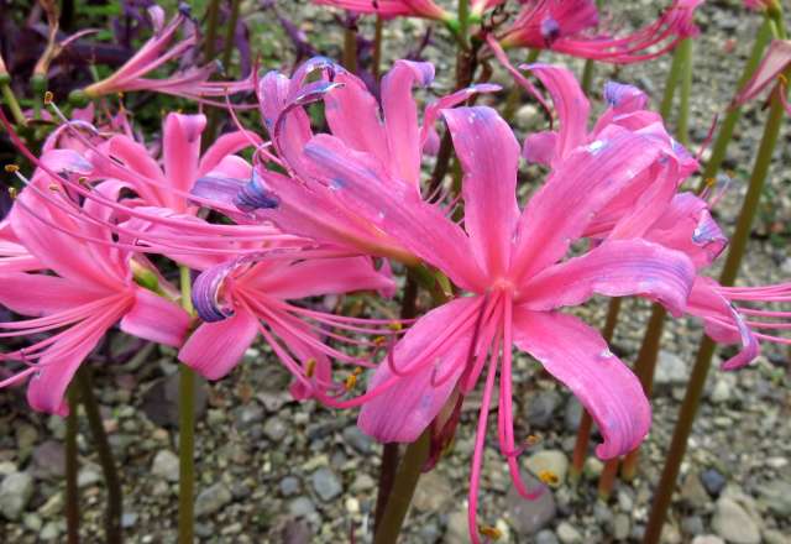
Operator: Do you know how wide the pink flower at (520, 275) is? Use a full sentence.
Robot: To fit around the pink flower at (520, 275), the fingers should spread 85 millimetres.
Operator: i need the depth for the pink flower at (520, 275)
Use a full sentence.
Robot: The distance between the camera and the pink flower at (520, 275) comes out to 313 millimetres.
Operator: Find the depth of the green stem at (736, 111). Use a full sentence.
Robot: The photo places the green stem at (736, 111) at a depth of 459 millimetres.
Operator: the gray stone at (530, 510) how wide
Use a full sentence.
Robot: The real width of the gray stone at (530, 510) is roughly 21 millimetres.
